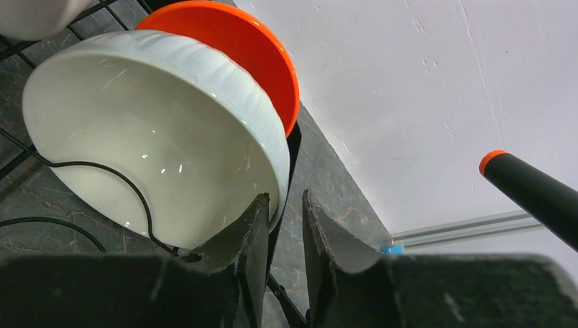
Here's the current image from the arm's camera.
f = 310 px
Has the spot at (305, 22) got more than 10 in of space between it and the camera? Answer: Yes.
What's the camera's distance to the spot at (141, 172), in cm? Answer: 17.6 cm.
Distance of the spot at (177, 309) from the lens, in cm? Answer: 3.6 cm.
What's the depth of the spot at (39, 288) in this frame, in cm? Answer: 3.2 cm.
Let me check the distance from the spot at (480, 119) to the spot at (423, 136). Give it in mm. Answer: 83 mm.
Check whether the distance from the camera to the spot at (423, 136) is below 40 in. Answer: Yes.
